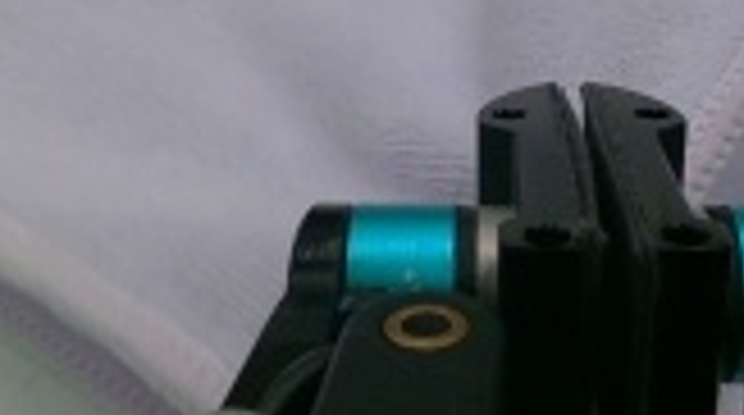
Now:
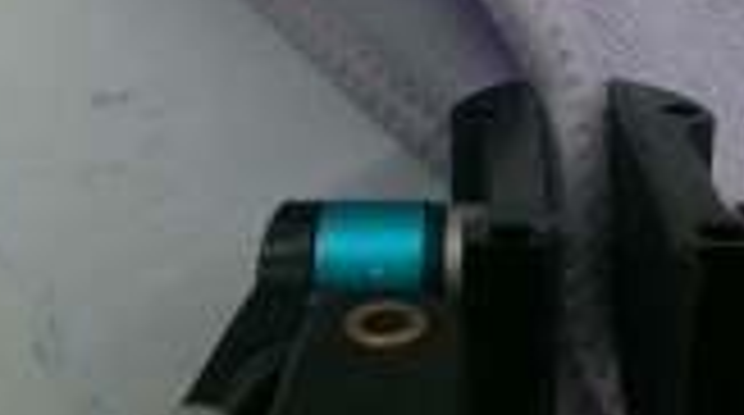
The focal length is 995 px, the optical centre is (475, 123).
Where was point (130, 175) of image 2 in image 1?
out of view
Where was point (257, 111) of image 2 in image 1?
out of view
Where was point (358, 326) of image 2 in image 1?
on the gripper
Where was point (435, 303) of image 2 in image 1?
on the gripper
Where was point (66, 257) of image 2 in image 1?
out of view
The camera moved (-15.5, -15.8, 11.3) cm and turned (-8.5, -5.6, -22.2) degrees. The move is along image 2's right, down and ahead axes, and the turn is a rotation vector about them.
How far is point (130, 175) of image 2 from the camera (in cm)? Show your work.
In image 1: out of view, so can't triangulate
Depth ≈ 11.1 cm
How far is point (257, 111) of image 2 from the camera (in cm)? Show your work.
In image 1: out of view, so can't triangulate
Depth ≈ 11.6 cm
